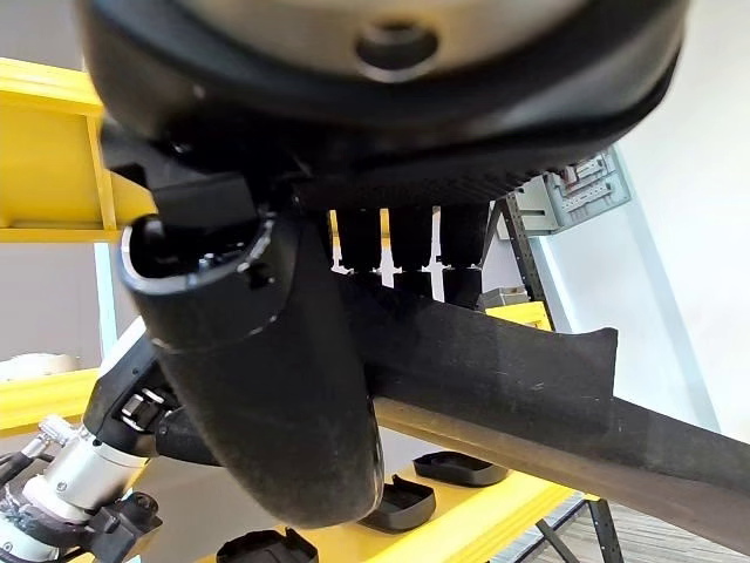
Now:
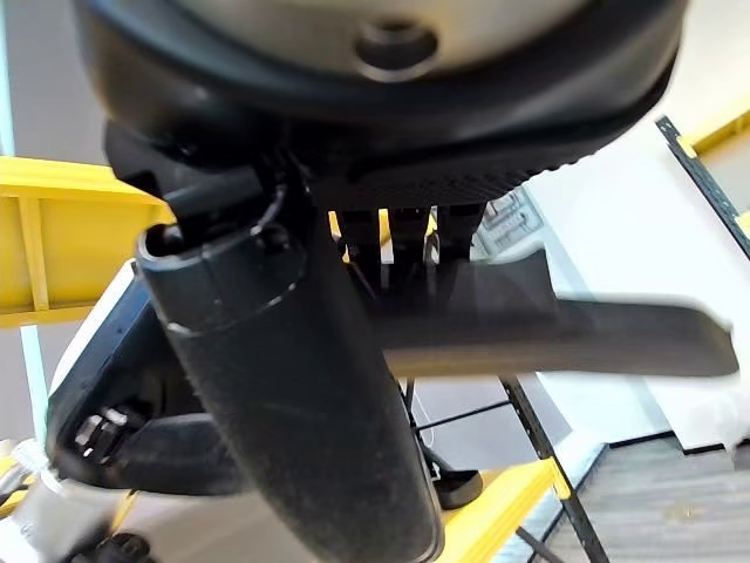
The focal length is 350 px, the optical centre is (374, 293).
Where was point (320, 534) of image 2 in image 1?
on the gripper
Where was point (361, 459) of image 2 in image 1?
on the gripper
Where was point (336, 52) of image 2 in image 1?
on the gripper
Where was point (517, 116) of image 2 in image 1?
on the gripper
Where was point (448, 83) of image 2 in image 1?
on the gripper
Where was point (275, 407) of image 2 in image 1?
on the gripper
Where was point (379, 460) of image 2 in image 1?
on the gripper
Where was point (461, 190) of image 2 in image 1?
on the gripper
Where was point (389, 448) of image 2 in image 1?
on the gripper
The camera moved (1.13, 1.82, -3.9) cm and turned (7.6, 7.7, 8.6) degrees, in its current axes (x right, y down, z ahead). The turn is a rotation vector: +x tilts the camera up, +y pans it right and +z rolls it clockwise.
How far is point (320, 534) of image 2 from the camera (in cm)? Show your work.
In image 1: it moves with the camera, so can't triangulate
Depth ≈ 7.6 cm
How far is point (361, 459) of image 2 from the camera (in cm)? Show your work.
In image 1: it moves with the camera, so can't triangulate
Depth ≈ 7.0 cm
